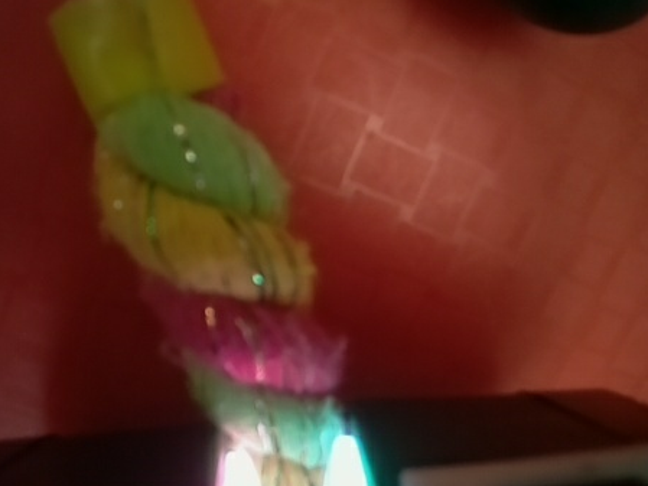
Say how far pixel column 324, row 38 is from pixel column 9, row 258. I need it in centimetres. -> 5.5
How far does pixel column 6, row 172 lie from the point of view of this shot (centimetres)? -> 6.3
Between pixel column 16, row 293 and pixel column 6, row 172, what's the distance (centimetres)? -> 1.8
Tell me the distance from the viewpoint to pixel column 16, row 293. I need it in centimetres. -> 6.6
Please estimate how far pixel column 25, row 64 lies from pixel column 345, row 3. I need it in centimetres. -> 4.4
Give me the depth of pixel column 324, row 38. I need it in centimetres. -> 6.7
